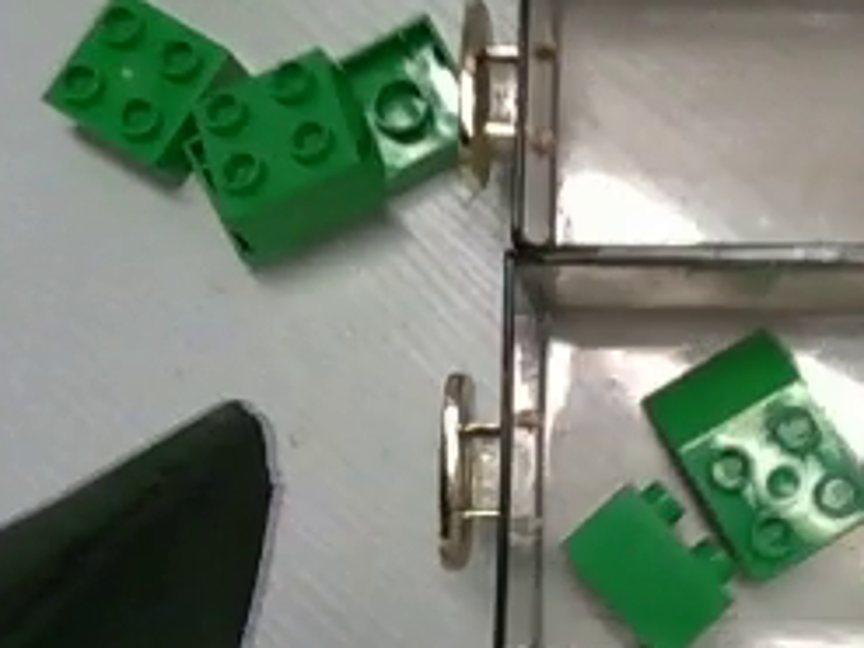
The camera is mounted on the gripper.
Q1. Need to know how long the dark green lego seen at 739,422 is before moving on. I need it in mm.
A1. Roughly 47 millimeters.

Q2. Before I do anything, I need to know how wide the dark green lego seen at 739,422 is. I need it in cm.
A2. 3.1 centimeters

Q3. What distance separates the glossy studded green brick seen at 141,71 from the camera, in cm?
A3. About 30.9 centimeters from the camera.

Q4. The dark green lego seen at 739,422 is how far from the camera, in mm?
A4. About 290 millimeters from the camera.

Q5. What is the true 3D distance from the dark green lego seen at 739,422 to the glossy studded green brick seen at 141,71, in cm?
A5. Straight line: 15.5 centimeters.

